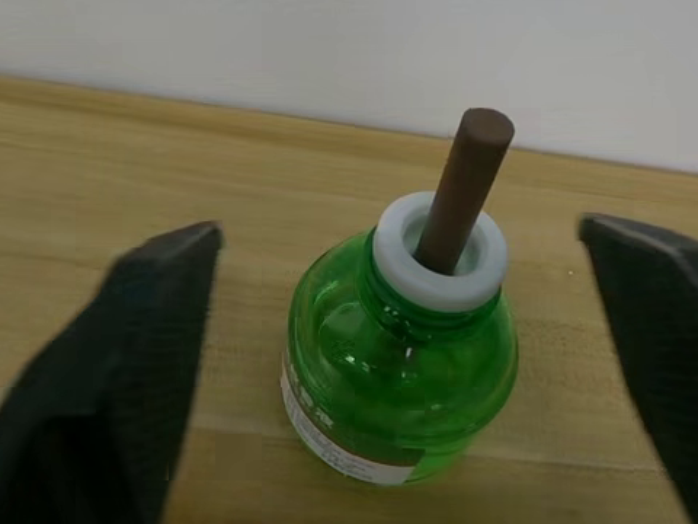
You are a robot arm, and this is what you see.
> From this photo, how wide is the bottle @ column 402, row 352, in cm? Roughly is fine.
Best guess: 4 centimeters.
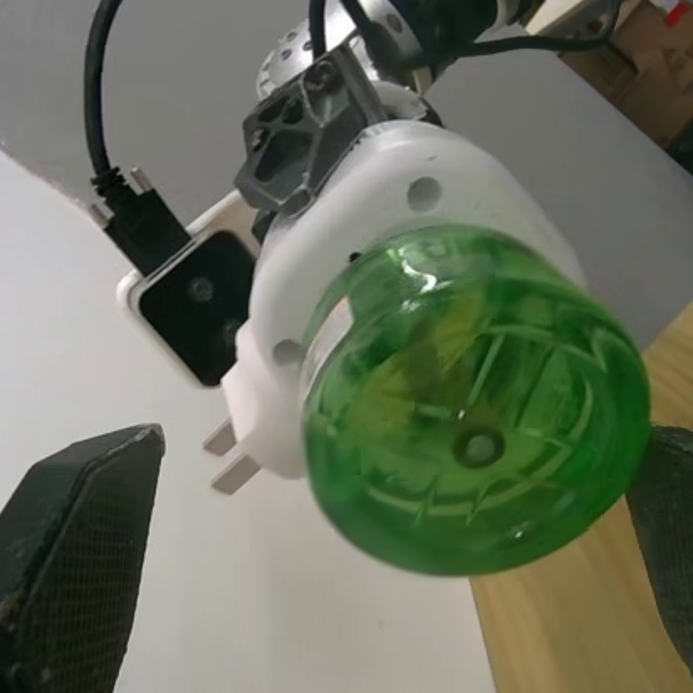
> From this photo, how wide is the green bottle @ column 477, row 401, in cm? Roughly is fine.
Best guess: 4 centimeters.
